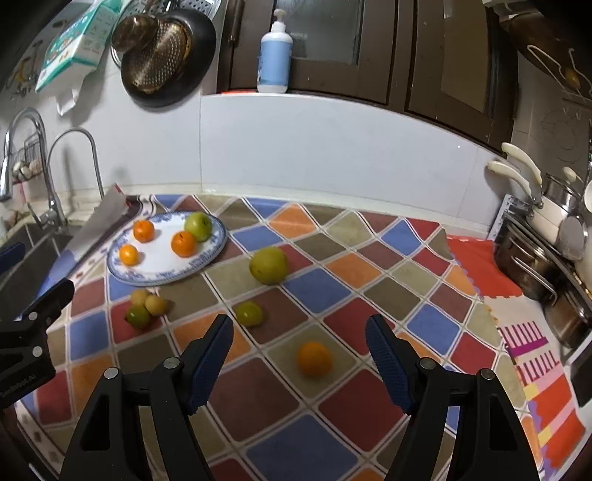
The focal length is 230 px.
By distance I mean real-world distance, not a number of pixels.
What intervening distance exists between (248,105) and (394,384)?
0.441 meters

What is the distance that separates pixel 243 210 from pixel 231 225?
0.038m

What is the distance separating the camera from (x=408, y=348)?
7.7 cm

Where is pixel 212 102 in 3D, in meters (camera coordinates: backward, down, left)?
(-0.357, -0.266, 0.159)

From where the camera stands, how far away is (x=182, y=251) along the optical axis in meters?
0.312

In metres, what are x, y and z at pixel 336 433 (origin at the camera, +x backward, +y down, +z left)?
(-0.141, 0.164, -0.035)

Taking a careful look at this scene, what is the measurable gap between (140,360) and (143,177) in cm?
42.7

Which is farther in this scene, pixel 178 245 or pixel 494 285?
pixel 494 285

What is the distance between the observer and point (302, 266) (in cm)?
33.8

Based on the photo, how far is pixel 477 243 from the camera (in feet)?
1.439

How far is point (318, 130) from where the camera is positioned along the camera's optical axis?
1.264ft

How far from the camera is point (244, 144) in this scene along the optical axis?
40.4 cm

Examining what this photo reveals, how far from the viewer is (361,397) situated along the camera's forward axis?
0.173m

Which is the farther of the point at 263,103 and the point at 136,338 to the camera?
the point at 263,103

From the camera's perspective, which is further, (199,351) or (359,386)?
(359,386)

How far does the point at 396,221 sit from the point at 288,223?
0.217 metres

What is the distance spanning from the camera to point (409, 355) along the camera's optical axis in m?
0.073

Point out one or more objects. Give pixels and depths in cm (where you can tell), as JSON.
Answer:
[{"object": "small green fruit", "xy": [250, 313], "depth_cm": 22.8}, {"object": "big yellow-green fruit", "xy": [269, 265], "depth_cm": 27.5}, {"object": "blue-rimmed white plate", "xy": [216, 246], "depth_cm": 33.8}, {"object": "red mat", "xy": [478, 259], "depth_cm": 39.8}, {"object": "soap bottle", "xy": [275, 55]}]
